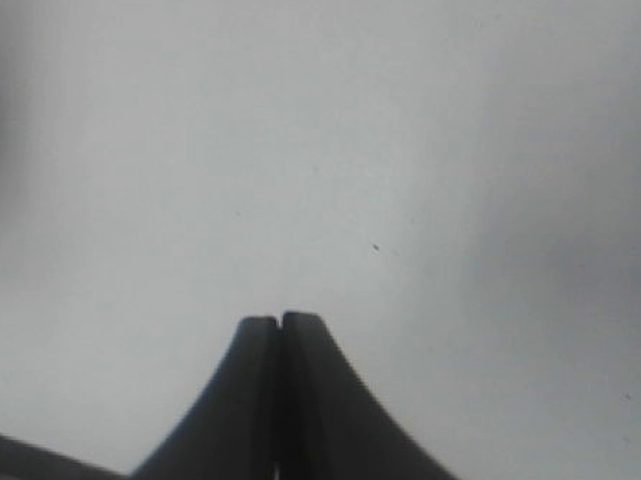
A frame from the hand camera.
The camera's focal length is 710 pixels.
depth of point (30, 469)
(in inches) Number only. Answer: 10.9
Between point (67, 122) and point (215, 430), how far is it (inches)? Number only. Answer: 7.7
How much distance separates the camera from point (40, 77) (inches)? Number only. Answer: 9.9
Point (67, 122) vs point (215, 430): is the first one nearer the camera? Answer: No.
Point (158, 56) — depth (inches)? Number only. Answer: 9.3
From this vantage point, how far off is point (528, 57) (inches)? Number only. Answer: 7.9
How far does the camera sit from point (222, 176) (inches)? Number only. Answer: 9.2
